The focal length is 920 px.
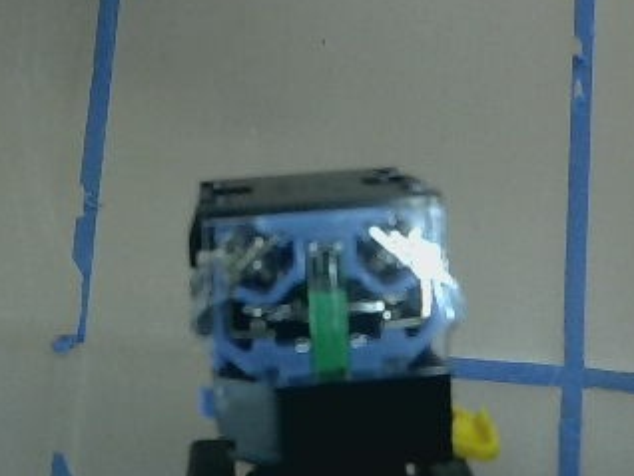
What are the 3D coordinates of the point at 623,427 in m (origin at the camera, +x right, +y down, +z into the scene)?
(0.144, 0.089, 0.457)

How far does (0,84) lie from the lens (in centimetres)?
44.7

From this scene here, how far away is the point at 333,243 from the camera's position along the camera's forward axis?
14.6 cm

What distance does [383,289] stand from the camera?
5.80 inches

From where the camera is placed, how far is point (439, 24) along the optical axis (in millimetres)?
463

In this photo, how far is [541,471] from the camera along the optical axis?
453 millimetres

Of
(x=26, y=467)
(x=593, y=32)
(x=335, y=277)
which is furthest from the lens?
(x=593, y=32)

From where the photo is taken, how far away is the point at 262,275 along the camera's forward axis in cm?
14.6

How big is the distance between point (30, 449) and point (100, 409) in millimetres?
38

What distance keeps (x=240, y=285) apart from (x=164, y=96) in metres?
0.323

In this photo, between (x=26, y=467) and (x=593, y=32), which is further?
(x=593, y=32)

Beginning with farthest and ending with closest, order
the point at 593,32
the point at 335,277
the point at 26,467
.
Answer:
the point at 593,32 > the point at 26,467 > the point at 335,277

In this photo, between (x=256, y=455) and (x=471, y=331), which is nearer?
(x=256, y=455)

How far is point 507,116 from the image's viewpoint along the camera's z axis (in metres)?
0.463

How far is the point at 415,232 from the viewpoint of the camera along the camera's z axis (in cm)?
14.8

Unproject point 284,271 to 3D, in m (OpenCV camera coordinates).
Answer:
(-0.005, 0.005, 0.146)

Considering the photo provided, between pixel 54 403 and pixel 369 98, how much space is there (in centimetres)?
21.3

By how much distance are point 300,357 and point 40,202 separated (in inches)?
12.97

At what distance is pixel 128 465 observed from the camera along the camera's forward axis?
44.1cm

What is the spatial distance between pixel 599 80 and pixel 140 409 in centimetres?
27.7

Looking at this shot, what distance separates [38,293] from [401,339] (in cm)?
32.9

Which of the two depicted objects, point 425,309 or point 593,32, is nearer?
point 425,309

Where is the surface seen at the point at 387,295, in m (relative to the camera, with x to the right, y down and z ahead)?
(0.011, 0.009, 0.148)
